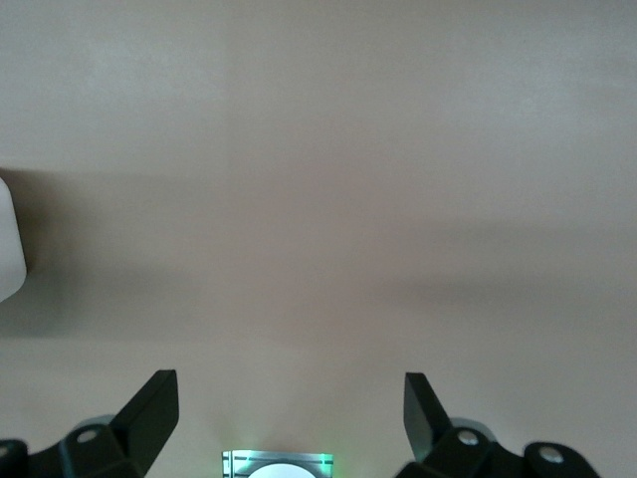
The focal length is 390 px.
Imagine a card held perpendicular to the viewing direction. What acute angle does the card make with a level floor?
about 16 deg

